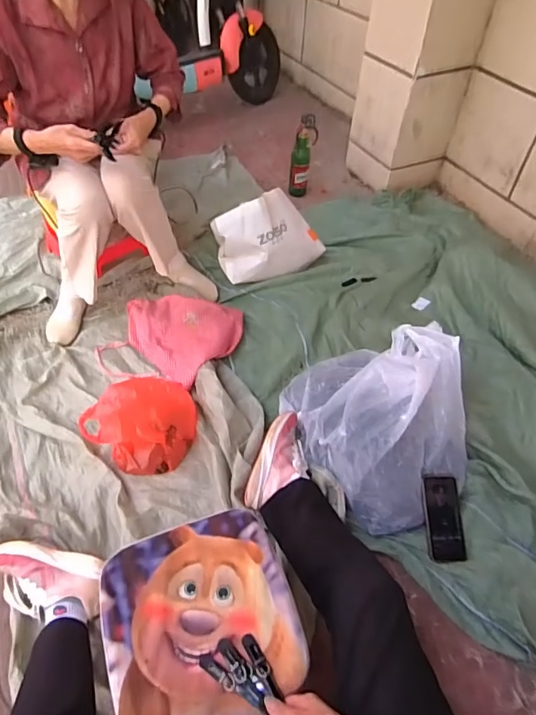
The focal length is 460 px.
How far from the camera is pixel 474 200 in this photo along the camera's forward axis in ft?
5.890

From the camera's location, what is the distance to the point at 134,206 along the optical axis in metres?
1.147

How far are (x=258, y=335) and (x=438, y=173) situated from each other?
42.39 inches

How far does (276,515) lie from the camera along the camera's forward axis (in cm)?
95.2

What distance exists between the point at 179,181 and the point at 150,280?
0.671 metres

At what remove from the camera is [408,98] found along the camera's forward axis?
1616mm

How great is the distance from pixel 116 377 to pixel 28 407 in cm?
23.7

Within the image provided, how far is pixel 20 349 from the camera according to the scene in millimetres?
1287

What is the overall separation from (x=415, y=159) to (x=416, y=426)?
1218 mm

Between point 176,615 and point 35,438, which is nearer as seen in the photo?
point 176,615

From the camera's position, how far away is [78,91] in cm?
112.1

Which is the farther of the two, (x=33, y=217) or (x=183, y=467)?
(x=33, y=217)

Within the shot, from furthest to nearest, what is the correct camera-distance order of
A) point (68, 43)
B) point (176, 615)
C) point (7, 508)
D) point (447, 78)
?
point (447, 78) > point (68, 43) > point (7, 508) > point (176, 615)

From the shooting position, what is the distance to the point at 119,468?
1.053 metres

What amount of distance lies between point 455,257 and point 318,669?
1.197 meters

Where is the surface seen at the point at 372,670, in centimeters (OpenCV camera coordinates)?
(12.8, 39.2, 57.9)

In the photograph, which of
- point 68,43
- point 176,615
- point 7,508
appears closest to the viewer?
point 176,615

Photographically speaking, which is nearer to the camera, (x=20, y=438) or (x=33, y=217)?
(x=20, y=438)

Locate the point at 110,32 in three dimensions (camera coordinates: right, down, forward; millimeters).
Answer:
(-388, -796, 1119)

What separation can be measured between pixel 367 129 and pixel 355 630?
1791mm

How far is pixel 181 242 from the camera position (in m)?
1.602

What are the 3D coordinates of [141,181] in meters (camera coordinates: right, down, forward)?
(-0.317, -0.438, 1.135)

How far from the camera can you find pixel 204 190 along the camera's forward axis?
6.098 feet
